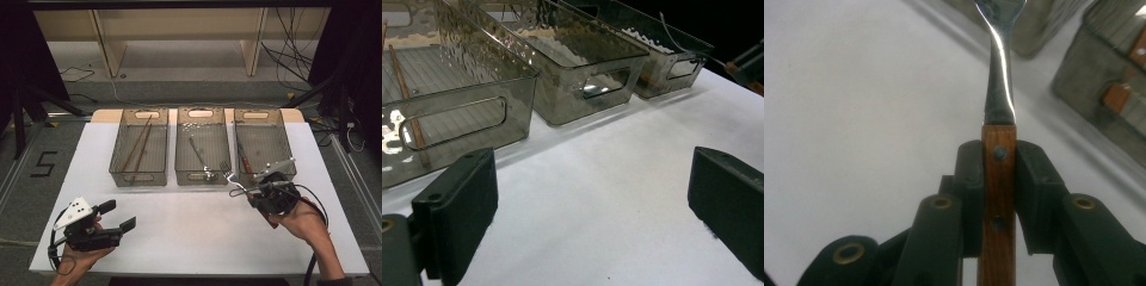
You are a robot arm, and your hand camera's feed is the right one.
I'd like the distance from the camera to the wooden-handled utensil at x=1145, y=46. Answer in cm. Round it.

19 cm

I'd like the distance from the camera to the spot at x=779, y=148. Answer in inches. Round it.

8 in

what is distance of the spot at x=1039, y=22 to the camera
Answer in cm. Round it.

17 cm

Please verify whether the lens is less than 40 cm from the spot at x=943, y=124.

yep

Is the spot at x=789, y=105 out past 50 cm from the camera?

nope

